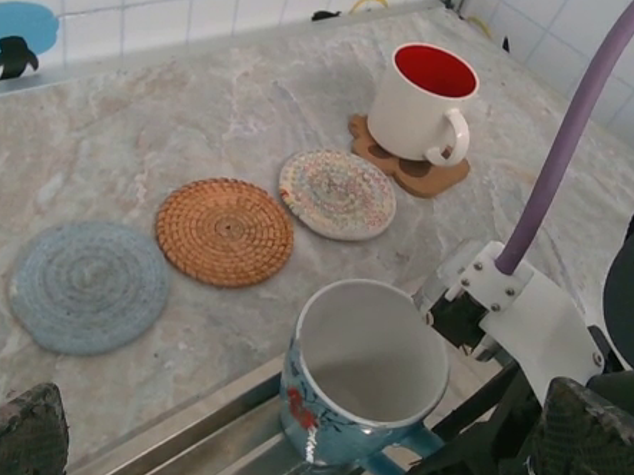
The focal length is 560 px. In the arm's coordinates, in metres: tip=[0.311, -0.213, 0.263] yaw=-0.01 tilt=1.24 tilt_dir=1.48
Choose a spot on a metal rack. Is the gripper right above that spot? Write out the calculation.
Metal rack: pixel (175, 467)
Spot straight below the gripper: below the picture
Offset right in the picture ≈ -0.018 m
Offset up in the picture ≈ 0.074 m
Picture right, in the arm's axes = (cos(yaw), sin(yaw)) = (cos(-0.01), sin(-0.01)) = (1.000, -0.010)
Picture up, in the arm's axes = (-sin(yaw), cos(yaw)) = (0.010, 1.000)
Move = offset right · picture right + offset up · picture up = -0.018 · (1.000, -0.010) + 0.074 · (0.010, 1.000) = (-0.017, 0.074) m
New position = tip + move = (0.311, -0.213) + (-0.017, 0.074) = (0.294, -0.139) m
Length of the move = √((-0.017)² + 0.074²) = 0.076 m
Lined up (within 0.02 m)? 0.076 ≥ 0.02, so no
